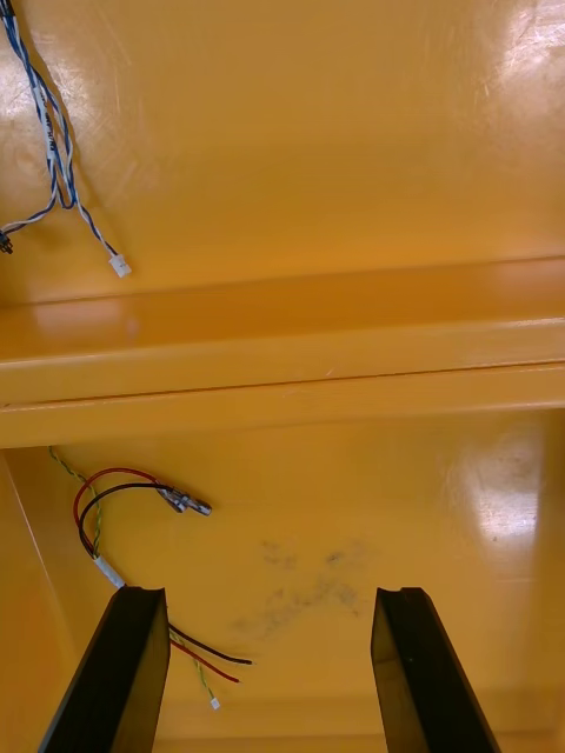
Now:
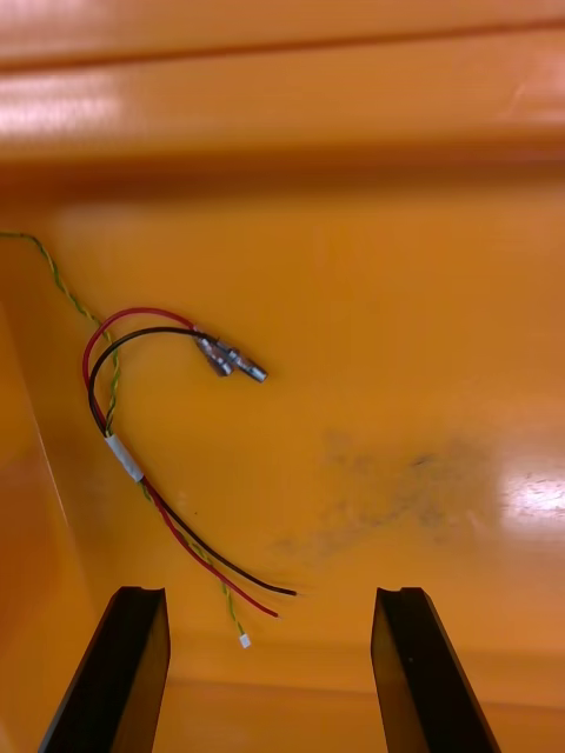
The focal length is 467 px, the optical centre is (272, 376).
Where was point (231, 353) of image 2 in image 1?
[184, 497]
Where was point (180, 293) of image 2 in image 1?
[144, 457]
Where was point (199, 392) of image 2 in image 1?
[163, 522]
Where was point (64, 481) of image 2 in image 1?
[60, 593]
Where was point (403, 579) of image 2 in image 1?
[333, 643]
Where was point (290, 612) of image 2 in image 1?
[248, 677]
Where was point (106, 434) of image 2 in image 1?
[94, 557]
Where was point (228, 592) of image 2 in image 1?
[199, 665]
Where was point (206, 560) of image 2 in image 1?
[179, 642]
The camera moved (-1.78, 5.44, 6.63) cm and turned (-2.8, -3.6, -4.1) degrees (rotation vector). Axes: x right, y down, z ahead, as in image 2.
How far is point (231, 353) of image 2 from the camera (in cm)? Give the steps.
Match in image 1: (184, 497)
Lens distortion: small
With the camera's turn undone = (184, 497) rotated by (2.8, 3.6, 4.1) degrees = (207, 466)
Parallax in y = 466 - 353 = 113 px
Pixels from centre = 466 - 376 = 90 px
Depth = (focal length × move down - pixels from centre × move ahead) / parallax = (467 × 5.44 - 90 × 6.63) / 113 = (2540.48 - 596.7) / 113 = 1943.78 / 113 = 17.2 cm
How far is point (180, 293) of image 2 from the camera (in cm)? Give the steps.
Match in image 1: (144, 457)
Lens distortion: small
With the camera's turn undone = (144, 457) rotated by (2.8, 3.6, 4.1) degrees = (171, 425)
Parallax in y = 425 - 293 = 132 px
Pixels from centre = 425 - 376 = 49 px
Depth = (focal length × move down - pixels from centre × move ahead) / parallax = (467 × 5.44 - 49 × 6.63) / 132 = (2540.48 - 324.87) / 132 = 2215.61 / 132 = 16.8 cm
